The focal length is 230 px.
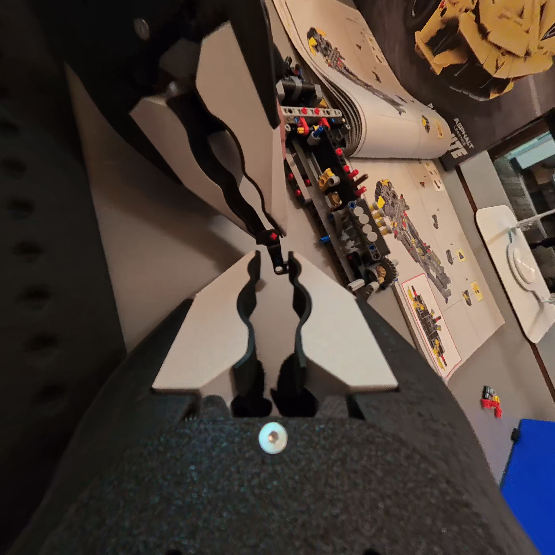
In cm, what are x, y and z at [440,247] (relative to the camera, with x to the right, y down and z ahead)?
(21.2, -3.9, 30.3)

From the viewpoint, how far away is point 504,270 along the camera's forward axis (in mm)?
371

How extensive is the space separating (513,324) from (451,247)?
165 mm

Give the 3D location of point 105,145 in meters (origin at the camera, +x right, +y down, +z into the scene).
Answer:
(-0.112, -0.086, 0.151)

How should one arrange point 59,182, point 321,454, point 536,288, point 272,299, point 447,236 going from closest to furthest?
1. point 321,454
2. point 59,182
3. point 272,299
4. point 447,236
5. point 536,288

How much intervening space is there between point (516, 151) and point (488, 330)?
3794 mm

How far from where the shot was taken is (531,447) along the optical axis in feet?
0.85

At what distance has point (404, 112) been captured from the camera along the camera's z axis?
27.5 centimetres

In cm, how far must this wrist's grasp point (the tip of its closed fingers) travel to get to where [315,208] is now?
8.3

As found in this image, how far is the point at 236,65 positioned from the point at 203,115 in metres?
0.04

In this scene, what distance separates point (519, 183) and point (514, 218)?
131.94 inches

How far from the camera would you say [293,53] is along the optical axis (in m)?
0.27

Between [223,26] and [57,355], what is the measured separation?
0.500 ft

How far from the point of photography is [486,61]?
0.962 ft

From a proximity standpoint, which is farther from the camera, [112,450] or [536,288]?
[536,288]

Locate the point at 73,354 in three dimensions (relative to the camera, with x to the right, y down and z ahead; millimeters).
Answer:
(-92, 35, 105)

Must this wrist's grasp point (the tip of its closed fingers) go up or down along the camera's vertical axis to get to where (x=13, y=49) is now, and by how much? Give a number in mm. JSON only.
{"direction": "up", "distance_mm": 106}

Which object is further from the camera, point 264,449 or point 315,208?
point 315,208

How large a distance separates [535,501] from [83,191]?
441mm

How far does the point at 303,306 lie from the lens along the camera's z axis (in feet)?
0.33

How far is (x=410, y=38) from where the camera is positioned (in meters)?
0.34

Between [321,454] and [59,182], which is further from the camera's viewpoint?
[59,182]

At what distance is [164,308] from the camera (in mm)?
143

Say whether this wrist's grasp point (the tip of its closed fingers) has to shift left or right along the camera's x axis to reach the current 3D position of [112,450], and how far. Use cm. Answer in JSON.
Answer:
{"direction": "left", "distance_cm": 3.5}

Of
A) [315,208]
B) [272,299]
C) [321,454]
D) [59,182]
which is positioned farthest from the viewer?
[315,208]

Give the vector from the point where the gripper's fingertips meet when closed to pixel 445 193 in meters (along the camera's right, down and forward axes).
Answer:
(0.248, -0.108, 0.190)

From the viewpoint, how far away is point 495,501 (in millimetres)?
44
